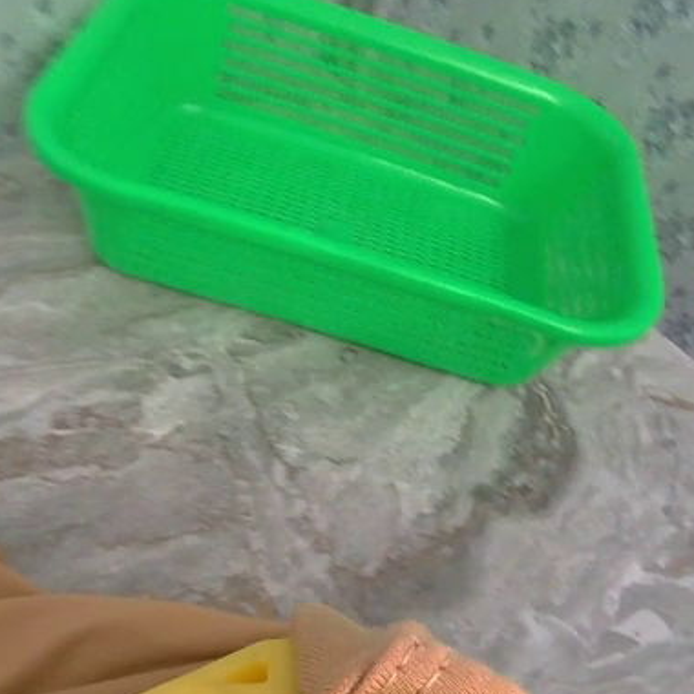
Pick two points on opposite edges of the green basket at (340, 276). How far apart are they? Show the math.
Real span ≈ 37.4 cm
Opposite edges: (39, 80), (661, 271)
Span in pixels = √((661 - 39)² + (271 - 80)²) = 651 px
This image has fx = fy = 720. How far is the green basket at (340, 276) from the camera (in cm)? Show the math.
Depth = focal length · real span / span in pixels = 720 · 37.4 / 651 = 41.4 cm
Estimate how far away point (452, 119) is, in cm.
55.3
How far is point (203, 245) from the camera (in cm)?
39.3
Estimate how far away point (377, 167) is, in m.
0.58
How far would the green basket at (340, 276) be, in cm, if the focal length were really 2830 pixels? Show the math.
Depth = focal length · real span / span in pixels = 2830 · 37.4 / 651 = 162.6 cm
